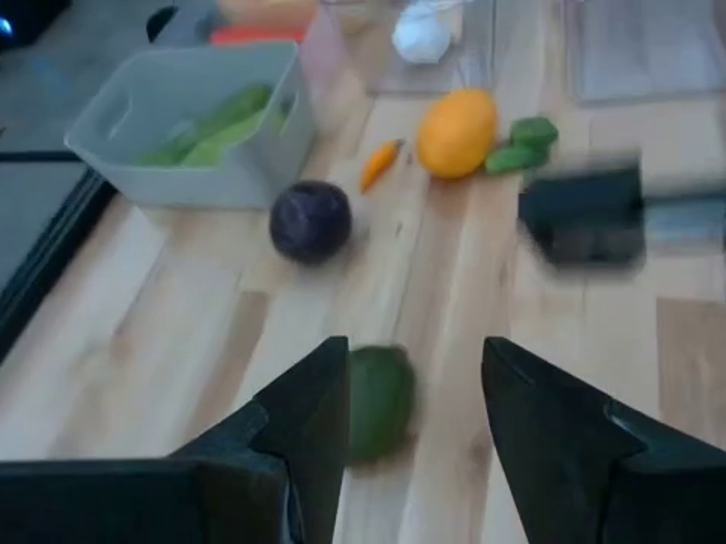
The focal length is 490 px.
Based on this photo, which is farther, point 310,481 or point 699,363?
point 699,363

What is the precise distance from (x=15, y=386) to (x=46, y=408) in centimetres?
4.4

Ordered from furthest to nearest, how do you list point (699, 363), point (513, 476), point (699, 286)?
point (699, 286), point (699, 363), point (513, 476)

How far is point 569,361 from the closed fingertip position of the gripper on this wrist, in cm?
22.5

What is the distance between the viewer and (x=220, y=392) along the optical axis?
0.347 metres

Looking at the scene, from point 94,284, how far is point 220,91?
0.749ft

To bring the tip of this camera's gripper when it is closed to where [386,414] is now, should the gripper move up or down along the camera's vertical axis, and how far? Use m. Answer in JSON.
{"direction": "down", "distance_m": 0.060}

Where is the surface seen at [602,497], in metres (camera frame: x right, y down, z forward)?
(0.030, 0.028, 0.060)

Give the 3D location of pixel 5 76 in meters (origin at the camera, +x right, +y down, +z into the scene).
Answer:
(-2.022, -1.107, 2.784)

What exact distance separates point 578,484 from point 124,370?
0.381 m

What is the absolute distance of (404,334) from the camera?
0.337 meters

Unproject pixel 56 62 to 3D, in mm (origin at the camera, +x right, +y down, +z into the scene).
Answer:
(-1699, -1163, 2731)

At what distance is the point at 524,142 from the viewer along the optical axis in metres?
0.388

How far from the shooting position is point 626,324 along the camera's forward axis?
30.3 cm

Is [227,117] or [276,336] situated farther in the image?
[227,117]

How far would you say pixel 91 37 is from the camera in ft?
9.218

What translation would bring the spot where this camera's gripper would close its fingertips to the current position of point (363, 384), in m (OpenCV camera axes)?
(-0.011, 0.044, 0.171)

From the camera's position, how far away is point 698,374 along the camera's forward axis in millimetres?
276

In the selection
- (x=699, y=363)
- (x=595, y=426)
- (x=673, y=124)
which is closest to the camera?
(x=595, y=426)

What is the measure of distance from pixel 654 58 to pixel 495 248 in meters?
0.245

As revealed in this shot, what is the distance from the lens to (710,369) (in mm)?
276

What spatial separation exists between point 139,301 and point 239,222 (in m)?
0.107

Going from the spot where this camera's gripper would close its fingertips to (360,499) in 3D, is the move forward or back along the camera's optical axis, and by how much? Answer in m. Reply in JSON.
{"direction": "forward", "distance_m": 0.175}

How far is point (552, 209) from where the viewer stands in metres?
0.138

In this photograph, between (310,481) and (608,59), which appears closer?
(310,481)

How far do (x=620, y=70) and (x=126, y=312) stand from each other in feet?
1.565

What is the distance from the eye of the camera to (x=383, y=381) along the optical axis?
28.0cm
